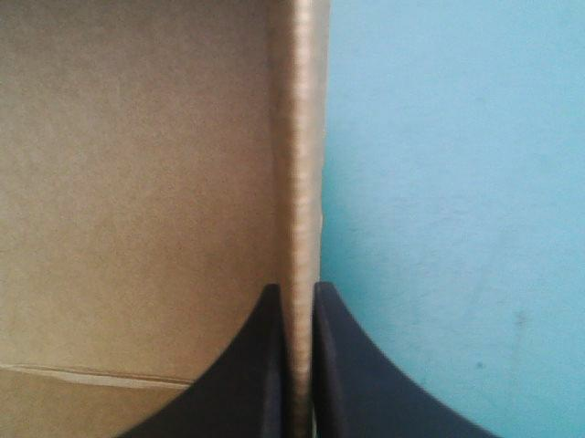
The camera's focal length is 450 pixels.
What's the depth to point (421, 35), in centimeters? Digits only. 31.3
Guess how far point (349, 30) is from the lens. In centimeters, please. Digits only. 31.7
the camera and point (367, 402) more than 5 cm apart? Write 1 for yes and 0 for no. 1
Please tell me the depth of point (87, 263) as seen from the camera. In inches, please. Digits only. 7.7
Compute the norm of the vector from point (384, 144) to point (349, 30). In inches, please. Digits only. 3.3
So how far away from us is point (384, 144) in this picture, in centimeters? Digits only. 30.9
